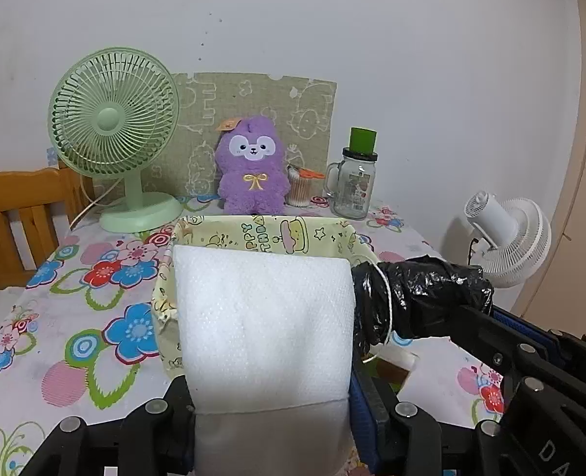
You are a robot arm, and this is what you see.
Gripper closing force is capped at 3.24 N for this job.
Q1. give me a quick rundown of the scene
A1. A table with a patterned cloth stands against a pale wall, with a green fan, a purple plush toy and a glass jar along the back. A cream open container sits in the middle, and a white fan is off to the right. Black gripper parts and a white padded-looking piece fill much of the foreground.

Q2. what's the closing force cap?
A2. 3.24 N

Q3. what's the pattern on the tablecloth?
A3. It has large red, blue and pink flowers with green stems on a pale background.

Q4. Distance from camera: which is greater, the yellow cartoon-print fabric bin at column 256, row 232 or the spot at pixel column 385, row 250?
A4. spot at pixel column 385, row 250

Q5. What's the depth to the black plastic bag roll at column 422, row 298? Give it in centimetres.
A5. 13

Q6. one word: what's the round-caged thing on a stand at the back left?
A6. Fan

